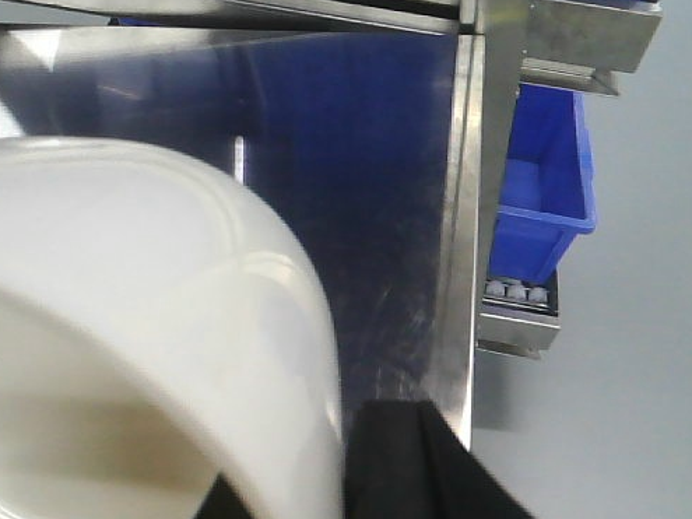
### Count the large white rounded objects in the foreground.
There is one large white rounded object.

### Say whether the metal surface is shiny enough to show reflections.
Yes, it is shiny.

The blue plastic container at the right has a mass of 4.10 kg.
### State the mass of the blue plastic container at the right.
The blue plastic container has a mass of 4.10 kg.

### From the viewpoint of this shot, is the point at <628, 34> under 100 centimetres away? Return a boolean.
True

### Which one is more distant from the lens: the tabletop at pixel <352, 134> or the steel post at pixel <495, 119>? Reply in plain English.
Between the tabletop at pixel <352, 134> and the steel post at pixel <495, 119>, the more distant from the lens is the steel post.

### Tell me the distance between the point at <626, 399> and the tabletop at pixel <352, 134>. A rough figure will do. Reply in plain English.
The 3D distance between the point at <626, 399> and the tabletop at pixel <352, 134> comes to 79 centimetres.

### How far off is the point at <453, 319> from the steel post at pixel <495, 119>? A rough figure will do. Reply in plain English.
A straight line from the steel post at pixel <495, 119> to the point at <453, 319> would be 31 centimetres long.

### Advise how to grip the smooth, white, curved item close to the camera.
Grip its rim gently and keep it steady.

